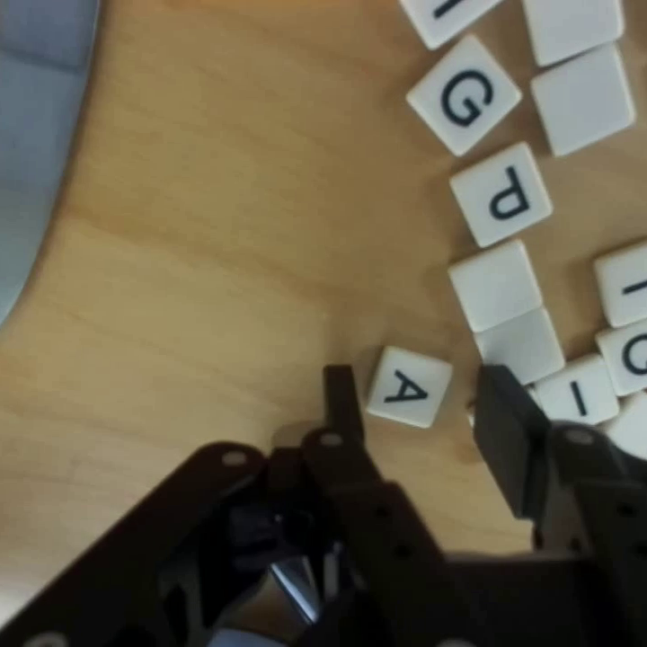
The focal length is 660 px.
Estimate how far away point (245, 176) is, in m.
0.154
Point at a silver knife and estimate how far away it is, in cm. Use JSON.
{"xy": [42, 30], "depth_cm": 14.0}
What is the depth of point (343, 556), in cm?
9.7
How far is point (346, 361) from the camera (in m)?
0.171
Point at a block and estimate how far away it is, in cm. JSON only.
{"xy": [465, 93], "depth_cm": 14.3}
